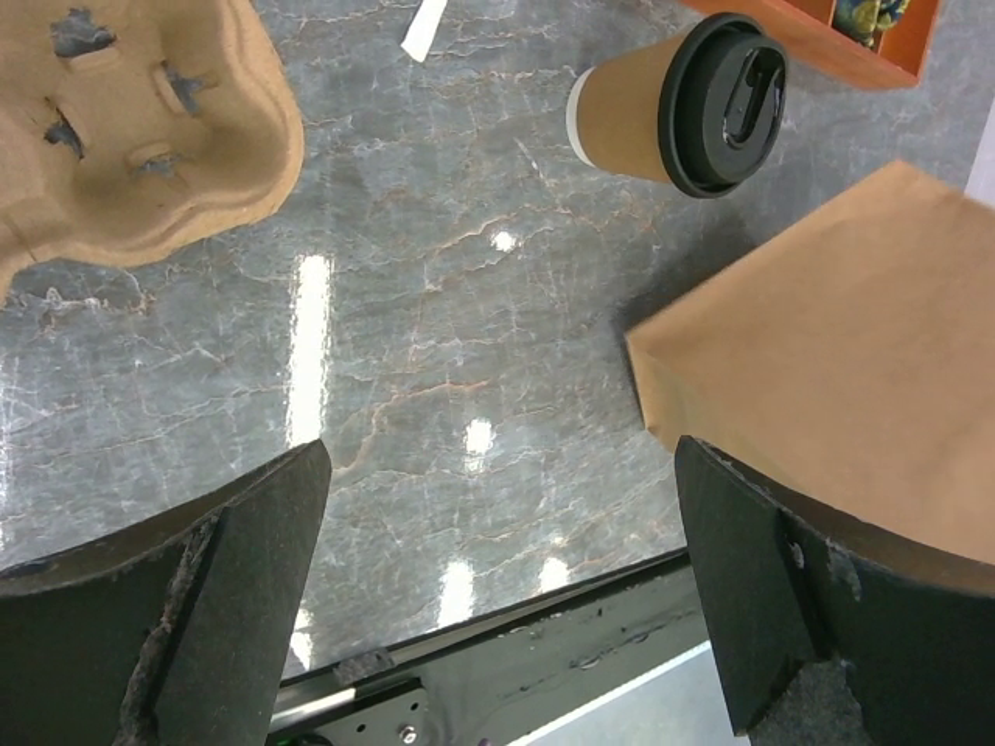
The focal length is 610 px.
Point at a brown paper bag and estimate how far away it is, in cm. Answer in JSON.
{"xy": [830, 358], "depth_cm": 35.9}
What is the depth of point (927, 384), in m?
0.328
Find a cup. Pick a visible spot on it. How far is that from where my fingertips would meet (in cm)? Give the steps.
Where the fingertips would meet: at (499, 451), depth ≈ 14.9 cm
Cup: at (681, 112), depth ≈ 30.0 cm
Forward = object depth − fingertip depth = 30.0 − 14.9 = 15.1 cm
Right of the fingertips ≈ 8.8 cm
Down from the fingertips ≈ -14.8 cm
Straight-line distance = √(forward² + right² + down²) = √(15.1² + 8.8² + (-14.8)²) = 22.9 cm
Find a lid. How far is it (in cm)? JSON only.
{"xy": [726, 76], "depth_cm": 29.5}
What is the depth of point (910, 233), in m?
0.400
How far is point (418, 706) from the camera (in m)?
0.424
